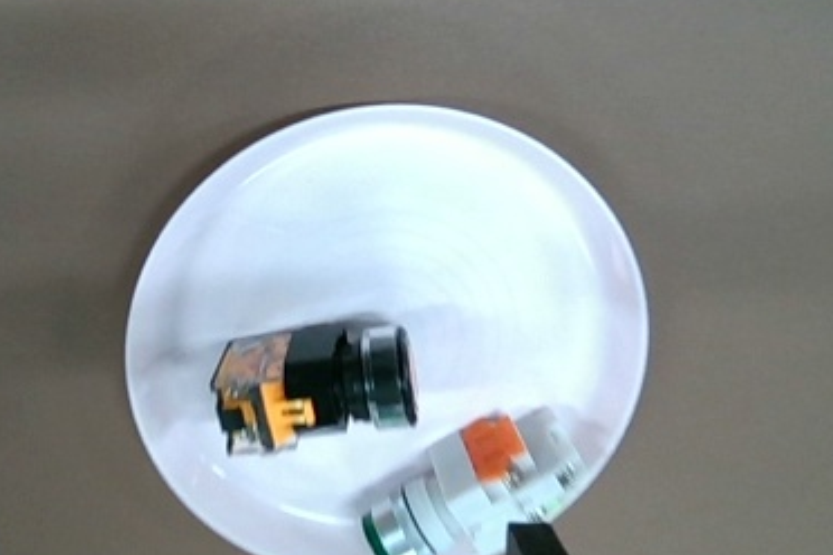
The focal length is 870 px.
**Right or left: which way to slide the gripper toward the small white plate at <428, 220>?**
right

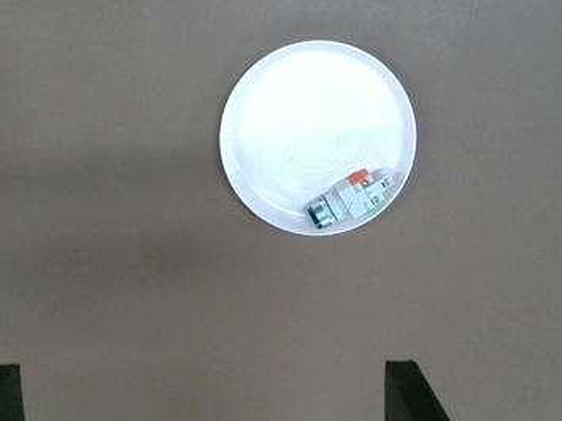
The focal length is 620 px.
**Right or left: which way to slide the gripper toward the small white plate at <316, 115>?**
right

